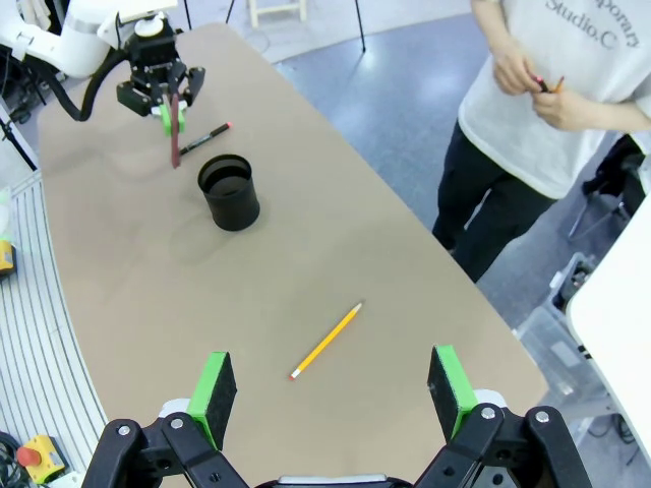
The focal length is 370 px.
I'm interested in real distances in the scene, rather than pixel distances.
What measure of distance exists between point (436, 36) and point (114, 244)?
295.3 centimetres

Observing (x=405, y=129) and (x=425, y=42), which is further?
(x=425, y=42)

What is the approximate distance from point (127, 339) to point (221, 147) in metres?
0.392

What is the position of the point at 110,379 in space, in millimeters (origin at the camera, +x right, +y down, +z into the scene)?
(-330, 194, 477)

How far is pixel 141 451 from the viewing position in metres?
0.085

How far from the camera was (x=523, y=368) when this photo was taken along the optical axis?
505mm

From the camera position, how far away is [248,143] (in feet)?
2.241

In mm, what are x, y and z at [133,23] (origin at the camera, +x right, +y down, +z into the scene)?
(-264, -316, 390)

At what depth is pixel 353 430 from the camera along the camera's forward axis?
46.5cm

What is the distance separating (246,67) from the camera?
0.797 meters

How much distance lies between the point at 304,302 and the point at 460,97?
86.68 inches

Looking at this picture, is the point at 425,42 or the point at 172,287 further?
the point at 425,42

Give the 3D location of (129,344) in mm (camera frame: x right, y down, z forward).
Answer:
(-302, 141, 505)

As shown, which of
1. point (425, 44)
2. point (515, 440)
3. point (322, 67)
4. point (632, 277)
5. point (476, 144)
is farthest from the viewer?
point (425, 44)

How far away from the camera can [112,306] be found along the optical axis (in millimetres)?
530

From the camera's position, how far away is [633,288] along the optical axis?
0.569 m

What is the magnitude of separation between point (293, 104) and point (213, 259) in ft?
1.249

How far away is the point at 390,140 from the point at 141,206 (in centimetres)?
162.7

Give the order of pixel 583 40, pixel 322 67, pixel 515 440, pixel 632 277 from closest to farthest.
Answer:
pixel 515 440
pixel 583 40
pixel 632 277
pixel 322 67

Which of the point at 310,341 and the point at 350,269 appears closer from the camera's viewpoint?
the point at 310,341

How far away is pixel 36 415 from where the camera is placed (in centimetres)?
54.8

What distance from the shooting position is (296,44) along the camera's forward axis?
7.898 feet

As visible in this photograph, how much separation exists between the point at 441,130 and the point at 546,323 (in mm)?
1257
